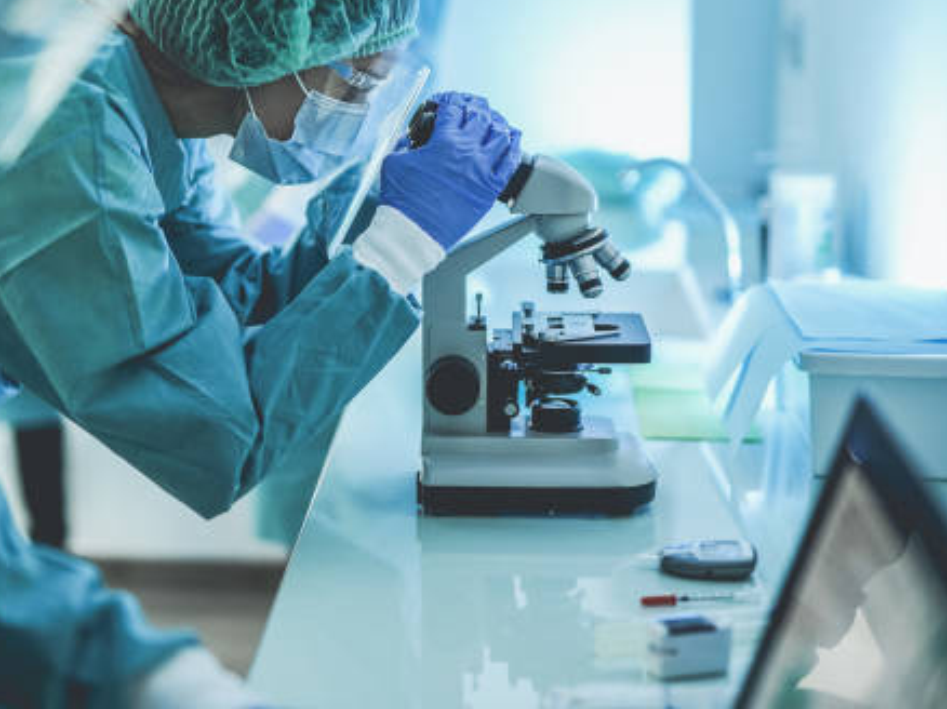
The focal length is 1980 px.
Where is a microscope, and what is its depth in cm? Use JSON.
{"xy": [526, 368], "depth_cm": 179.2}
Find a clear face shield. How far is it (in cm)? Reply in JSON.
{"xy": [381, 130], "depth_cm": 185.8}
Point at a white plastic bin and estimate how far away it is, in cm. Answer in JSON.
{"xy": [913, 405], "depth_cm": 171.0}
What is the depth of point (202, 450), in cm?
171.0
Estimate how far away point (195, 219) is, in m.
2.05
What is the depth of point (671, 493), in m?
1.78
